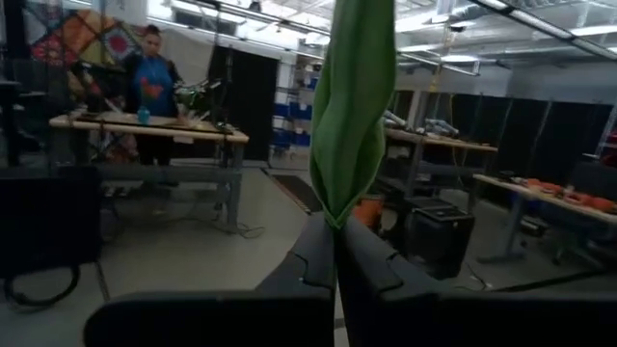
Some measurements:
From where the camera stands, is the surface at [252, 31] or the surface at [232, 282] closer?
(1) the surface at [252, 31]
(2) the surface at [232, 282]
2
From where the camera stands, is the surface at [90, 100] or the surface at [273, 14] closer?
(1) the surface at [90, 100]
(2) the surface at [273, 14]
1
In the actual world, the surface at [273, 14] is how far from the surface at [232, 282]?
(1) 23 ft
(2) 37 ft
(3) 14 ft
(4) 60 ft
3
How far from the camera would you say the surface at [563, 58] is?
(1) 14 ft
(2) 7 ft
1
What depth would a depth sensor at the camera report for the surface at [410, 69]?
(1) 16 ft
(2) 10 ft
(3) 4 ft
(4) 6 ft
1
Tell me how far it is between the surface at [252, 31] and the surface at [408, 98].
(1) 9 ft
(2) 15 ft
1
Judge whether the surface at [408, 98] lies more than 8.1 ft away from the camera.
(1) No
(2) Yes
2
